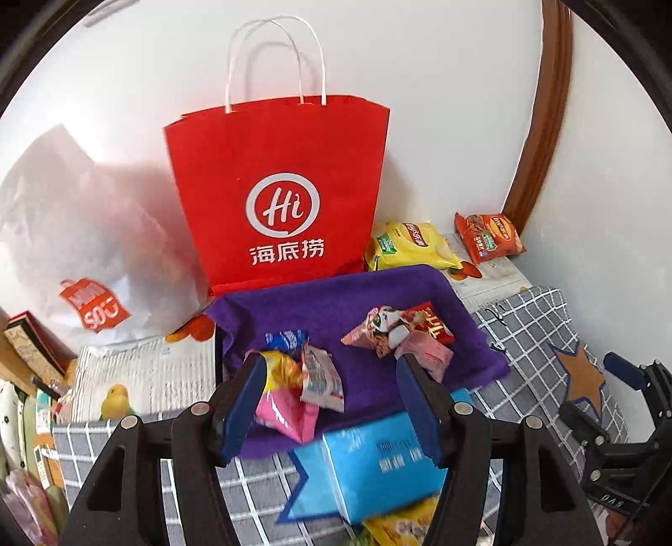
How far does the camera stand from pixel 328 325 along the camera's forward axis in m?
0.349

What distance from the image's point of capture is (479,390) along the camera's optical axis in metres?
0.282

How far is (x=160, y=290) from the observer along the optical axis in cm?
27.6

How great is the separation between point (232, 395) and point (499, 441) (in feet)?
0.301

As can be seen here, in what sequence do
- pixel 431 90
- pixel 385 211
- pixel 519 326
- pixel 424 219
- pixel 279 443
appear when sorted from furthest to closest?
1. pixel 424 219
2. pixel 385 211
3. pixel 519 326
4. pixel 431 90
5. pixel 279 443

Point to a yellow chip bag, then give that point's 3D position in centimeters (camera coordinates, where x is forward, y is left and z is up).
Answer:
(412,246), at (42.2, -13.9, 7.7)

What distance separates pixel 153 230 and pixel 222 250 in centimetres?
10.2

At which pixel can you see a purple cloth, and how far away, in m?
[336,311], 0.367 m

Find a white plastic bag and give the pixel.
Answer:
(84,251)

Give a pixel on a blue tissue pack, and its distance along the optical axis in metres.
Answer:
[370,462], 0.180 metres

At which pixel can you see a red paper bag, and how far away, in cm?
(276, 193), 26.5 cm

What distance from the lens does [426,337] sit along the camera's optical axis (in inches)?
12.10

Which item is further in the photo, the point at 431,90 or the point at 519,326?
the point at 519,326

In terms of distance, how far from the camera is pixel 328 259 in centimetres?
35.0

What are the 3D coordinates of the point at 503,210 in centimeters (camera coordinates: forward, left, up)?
(54.6, -45.5, 21.3)

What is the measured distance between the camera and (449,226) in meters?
0.532

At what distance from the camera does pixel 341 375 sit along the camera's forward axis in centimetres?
29.6

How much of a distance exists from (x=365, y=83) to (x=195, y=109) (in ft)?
0.763

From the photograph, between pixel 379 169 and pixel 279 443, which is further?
pixel 379 169

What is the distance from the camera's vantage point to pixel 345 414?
0.859ft

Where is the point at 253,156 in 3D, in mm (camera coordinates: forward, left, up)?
(225, 76, 134)

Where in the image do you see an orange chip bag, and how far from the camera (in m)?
[489, 237], 0.469 m

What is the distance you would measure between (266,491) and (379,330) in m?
0.218
